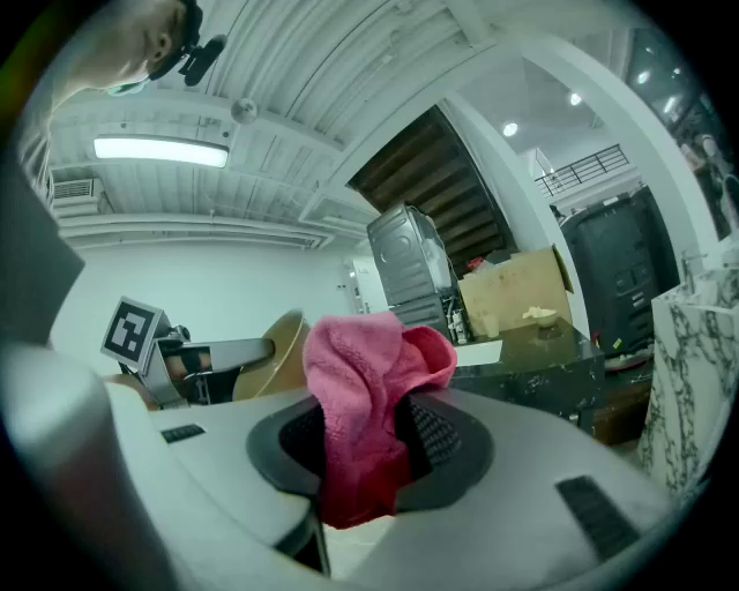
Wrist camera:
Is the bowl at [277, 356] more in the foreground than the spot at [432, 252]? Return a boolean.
True

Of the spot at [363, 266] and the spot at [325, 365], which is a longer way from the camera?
The spot at [363, 266].

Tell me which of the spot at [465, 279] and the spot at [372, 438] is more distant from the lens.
The spot at [465, 279].

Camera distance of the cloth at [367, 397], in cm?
8.1cm.

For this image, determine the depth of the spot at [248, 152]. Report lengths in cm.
121.9cm.

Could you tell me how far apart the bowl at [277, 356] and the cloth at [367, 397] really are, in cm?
15.9cm.

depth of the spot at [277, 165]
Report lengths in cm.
150.7cm.

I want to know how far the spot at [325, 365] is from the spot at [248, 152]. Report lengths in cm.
214.8cm.

